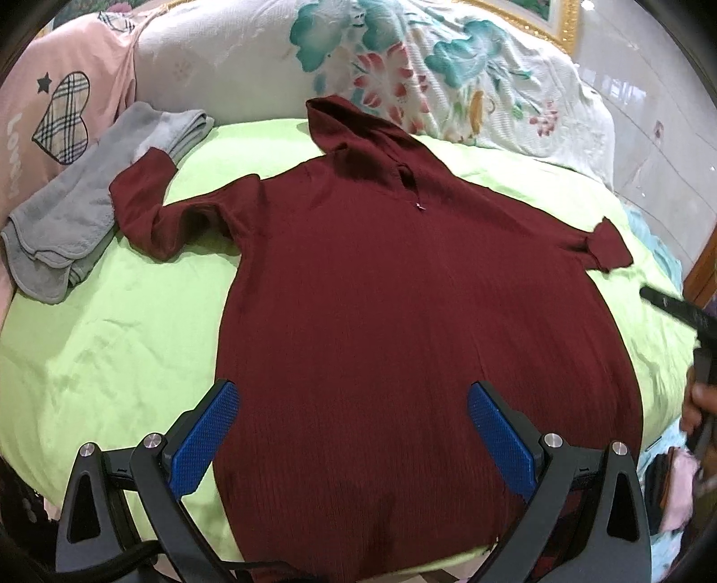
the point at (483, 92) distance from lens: 47.1 centimetres
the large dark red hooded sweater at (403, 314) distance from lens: 25.1 centimetres
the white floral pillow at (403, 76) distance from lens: 44.6 centimetres
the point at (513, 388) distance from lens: 21.3 centimetres
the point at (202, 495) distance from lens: 13.4 centimetres
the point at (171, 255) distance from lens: 27.5 centimetres
